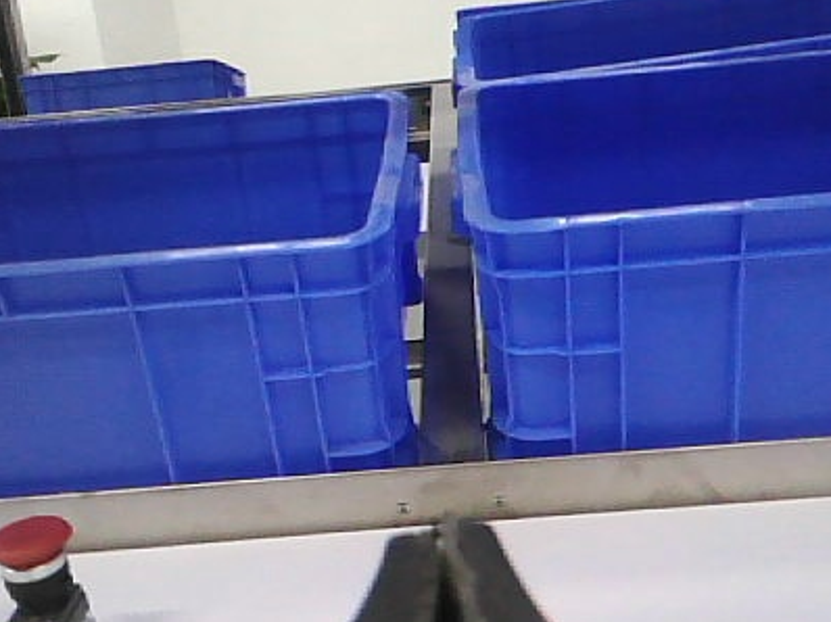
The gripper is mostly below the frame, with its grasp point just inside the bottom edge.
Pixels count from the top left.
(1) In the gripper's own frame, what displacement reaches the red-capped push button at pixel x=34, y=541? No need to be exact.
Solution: You'd move 0.18 meters left, 0.19 meters down and 0.31 meters forward.
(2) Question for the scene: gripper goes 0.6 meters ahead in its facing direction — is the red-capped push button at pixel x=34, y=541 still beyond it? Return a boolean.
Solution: false
